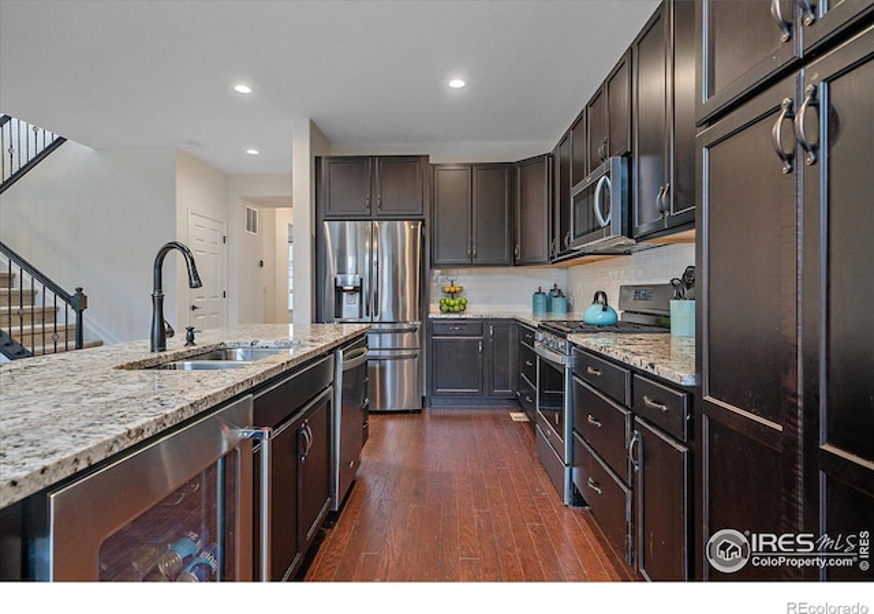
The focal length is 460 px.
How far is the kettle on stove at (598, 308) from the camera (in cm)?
282.8
